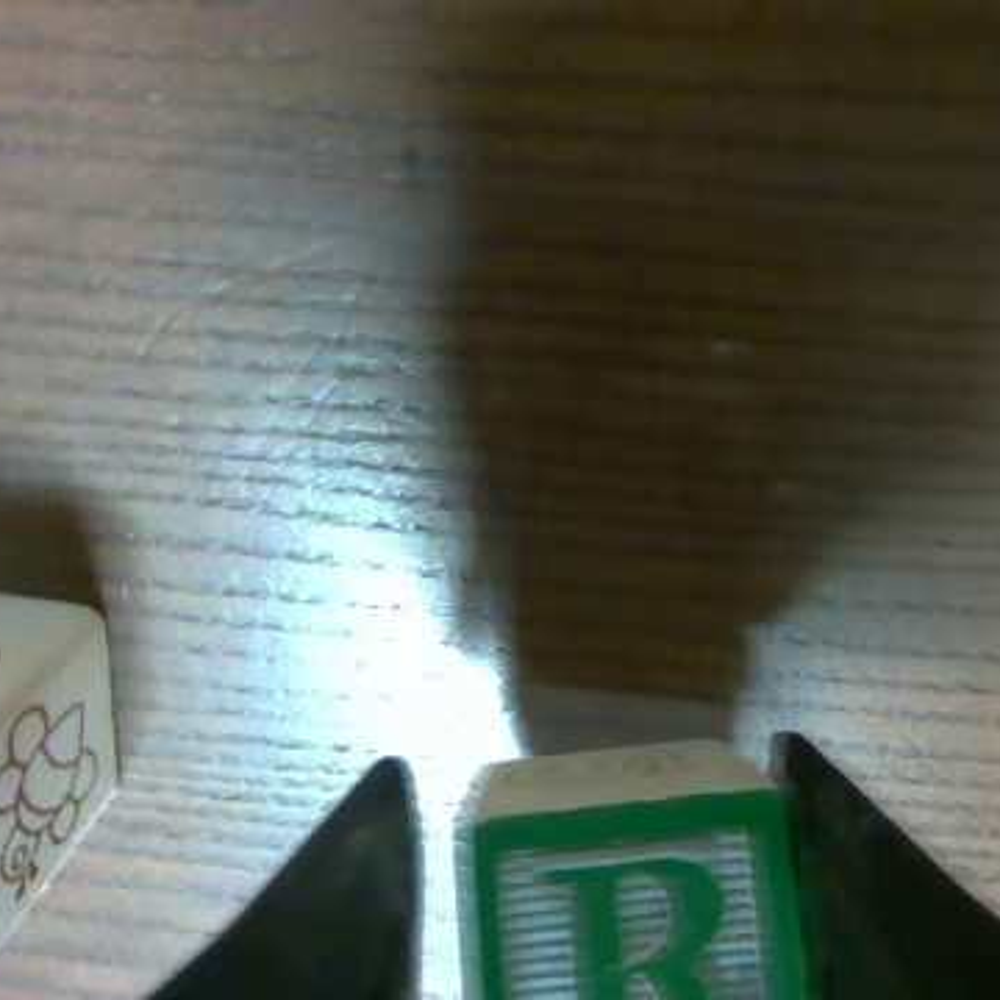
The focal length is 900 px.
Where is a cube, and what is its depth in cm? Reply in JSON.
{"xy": [637, 904], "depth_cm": 7.9}
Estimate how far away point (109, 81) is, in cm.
9.1
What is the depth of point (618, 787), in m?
0.08
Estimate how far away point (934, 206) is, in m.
0.09
